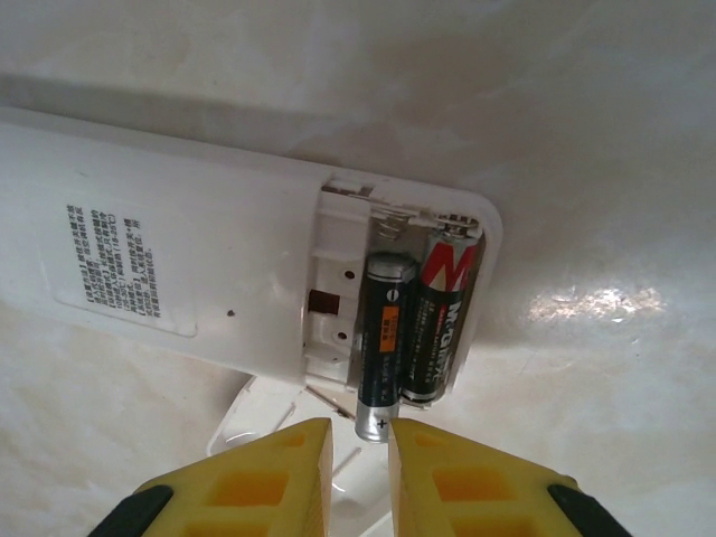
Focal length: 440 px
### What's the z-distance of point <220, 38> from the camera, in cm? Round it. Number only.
9

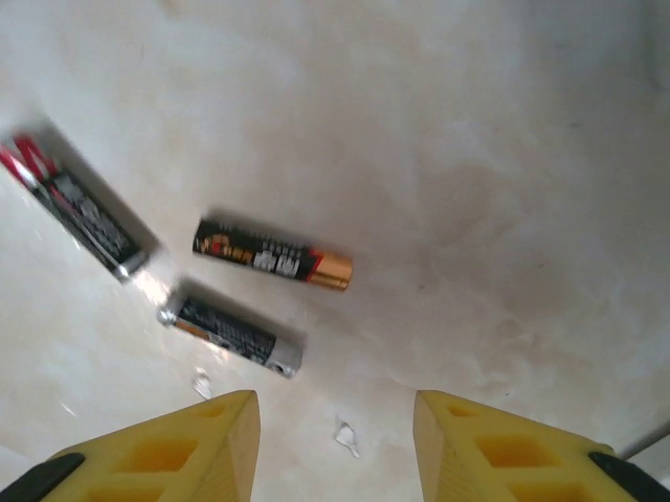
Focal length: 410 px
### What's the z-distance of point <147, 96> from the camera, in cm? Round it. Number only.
10

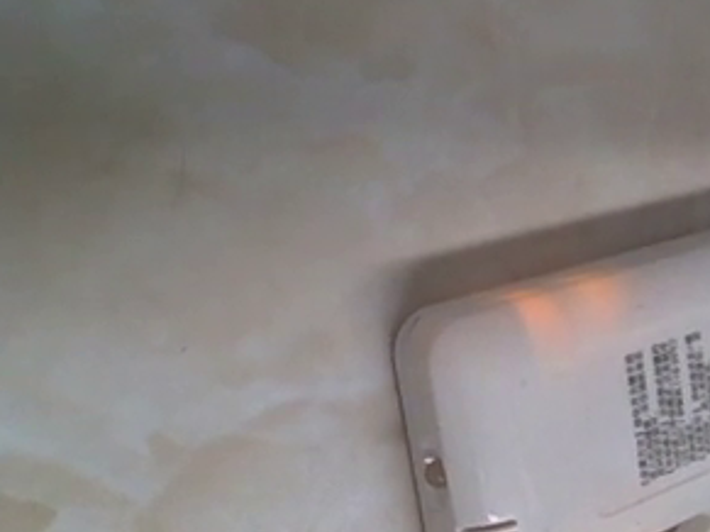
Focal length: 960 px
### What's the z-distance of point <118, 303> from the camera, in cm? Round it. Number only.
15

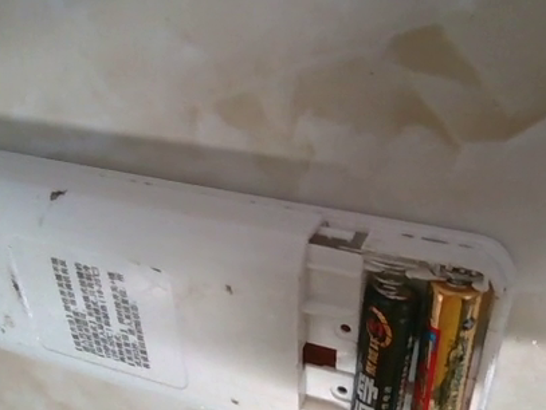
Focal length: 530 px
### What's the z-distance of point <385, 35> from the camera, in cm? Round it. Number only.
9

